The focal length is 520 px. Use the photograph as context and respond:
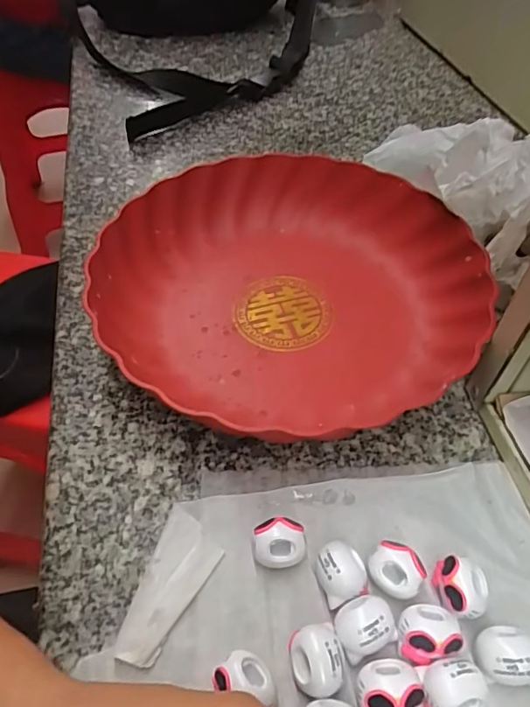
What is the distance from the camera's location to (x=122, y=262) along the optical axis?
358mm

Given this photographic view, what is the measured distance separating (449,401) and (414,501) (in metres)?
0.077

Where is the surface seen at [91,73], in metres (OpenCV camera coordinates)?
(-0.211, -0.340, 0.636)

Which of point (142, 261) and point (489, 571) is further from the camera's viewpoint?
point (142, 261)

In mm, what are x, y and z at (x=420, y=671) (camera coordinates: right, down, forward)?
(64, 131, 214)

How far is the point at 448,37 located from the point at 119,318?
0.609 meters

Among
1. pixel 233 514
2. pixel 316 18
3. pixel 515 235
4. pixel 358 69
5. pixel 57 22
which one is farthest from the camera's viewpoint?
pixel 57 22

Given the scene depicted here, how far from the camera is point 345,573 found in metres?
0.230

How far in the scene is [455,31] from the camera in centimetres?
66.7

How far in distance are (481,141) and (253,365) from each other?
0.713 feet

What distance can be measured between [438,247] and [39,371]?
492 mm

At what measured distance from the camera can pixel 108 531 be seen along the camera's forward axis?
0.864ft

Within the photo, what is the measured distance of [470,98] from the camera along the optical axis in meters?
0.590

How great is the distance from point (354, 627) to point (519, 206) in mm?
237

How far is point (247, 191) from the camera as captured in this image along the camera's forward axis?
16.24 inches

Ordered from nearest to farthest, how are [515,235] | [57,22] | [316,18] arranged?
[515,235] → [316,18] → [57,22]

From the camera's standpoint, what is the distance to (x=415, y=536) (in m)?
0.256

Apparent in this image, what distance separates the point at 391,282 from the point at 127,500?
231mm

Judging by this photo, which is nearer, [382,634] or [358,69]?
[382,634]

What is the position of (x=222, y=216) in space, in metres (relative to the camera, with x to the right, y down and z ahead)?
(-0.034, -0.109, 0.415)

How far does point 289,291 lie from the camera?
37.3 cm

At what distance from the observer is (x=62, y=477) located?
28.2cm

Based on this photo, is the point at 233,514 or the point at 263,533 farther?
the point at 233,514
